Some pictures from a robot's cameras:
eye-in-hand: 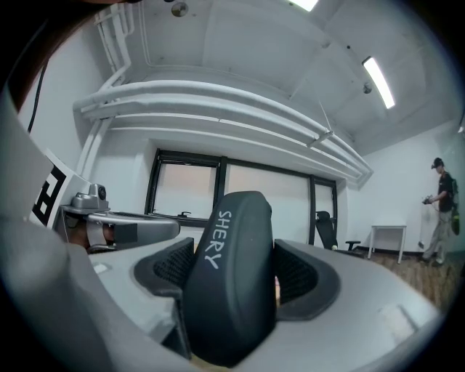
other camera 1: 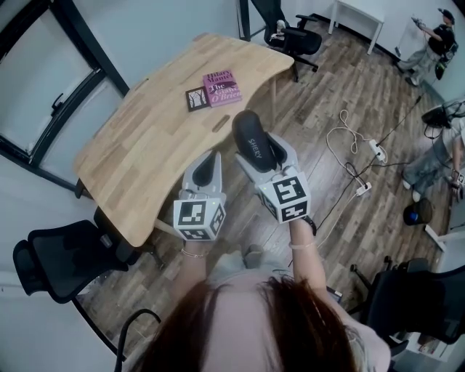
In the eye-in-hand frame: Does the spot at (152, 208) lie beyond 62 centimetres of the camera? yes
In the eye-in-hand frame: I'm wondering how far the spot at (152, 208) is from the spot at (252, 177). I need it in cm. about 145 centimetres
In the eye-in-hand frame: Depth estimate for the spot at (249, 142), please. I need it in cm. about 133 centimetres
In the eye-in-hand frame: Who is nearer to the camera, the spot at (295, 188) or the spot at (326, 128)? the spot at (326, 128)
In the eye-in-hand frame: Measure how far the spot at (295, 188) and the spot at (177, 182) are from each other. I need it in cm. about 189 centimetres
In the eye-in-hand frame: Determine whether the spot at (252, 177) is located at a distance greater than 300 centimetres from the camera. no
